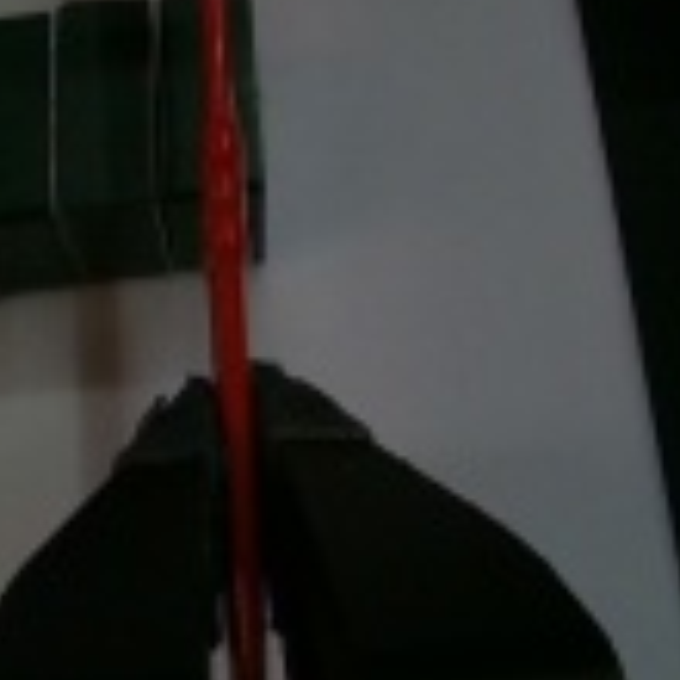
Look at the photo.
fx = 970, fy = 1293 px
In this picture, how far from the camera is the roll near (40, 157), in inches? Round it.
8in
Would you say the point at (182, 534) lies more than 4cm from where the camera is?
yes
